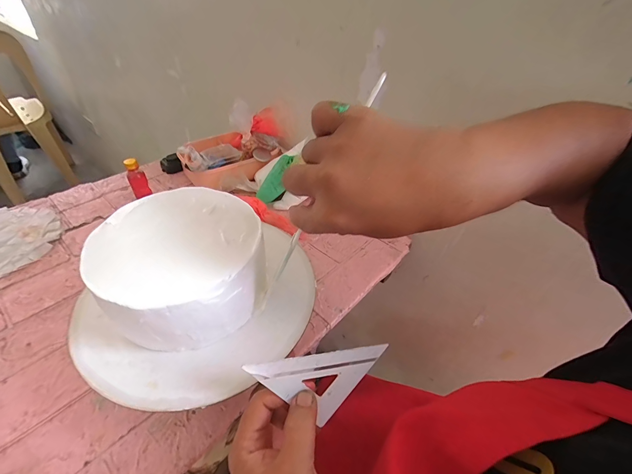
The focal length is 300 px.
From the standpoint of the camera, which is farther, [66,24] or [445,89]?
[66,24]

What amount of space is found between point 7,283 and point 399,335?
764mm

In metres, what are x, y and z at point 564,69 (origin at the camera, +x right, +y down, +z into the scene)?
(0.259, -0.175, 0.317)

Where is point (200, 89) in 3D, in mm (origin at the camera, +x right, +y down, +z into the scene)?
(-334, -428, 881)

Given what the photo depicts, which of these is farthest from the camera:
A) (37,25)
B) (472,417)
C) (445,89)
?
(37,25)

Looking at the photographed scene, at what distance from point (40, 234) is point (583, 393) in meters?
0.729

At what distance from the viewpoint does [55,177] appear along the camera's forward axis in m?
2.013

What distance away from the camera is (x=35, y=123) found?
4.848 ft

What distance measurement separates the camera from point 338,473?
447 millimetres

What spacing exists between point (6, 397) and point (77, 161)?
2.323 m

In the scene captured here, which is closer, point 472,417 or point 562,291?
point 472,417

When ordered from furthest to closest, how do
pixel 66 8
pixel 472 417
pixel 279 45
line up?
1. pixel 66 8
2. pixel 279 45
3. pixel 472 417

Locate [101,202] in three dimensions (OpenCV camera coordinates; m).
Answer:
(-0.425, -0.068, 0.602)

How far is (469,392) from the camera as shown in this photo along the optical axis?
0.927 ft

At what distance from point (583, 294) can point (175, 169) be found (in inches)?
31.02

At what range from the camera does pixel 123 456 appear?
0.306m

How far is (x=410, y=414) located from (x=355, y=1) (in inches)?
21.97

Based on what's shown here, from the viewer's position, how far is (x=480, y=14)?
28.7cm

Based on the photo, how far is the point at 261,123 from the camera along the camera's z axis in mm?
656

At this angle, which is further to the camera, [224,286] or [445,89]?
[445,89]

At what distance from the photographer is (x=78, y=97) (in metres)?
1.634

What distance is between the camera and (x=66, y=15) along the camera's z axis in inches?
48.51

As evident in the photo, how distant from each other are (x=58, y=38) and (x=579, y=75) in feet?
6.614
